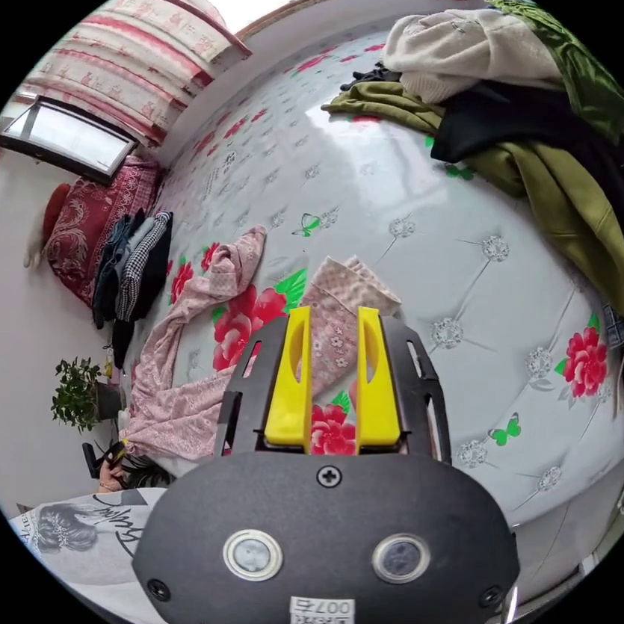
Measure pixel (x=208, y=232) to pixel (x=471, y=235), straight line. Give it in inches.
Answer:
22.5 inches
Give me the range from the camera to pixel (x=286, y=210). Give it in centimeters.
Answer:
35.4 centimeters
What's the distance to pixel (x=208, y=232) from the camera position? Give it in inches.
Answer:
19.9 inches
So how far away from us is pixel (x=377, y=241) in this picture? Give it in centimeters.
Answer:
24.9 centimeters
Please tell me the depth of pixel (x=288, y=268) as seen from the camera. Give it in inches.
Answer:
12.5 inches
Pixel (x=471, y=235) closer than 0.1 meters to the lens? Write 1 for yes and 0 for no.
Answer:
0
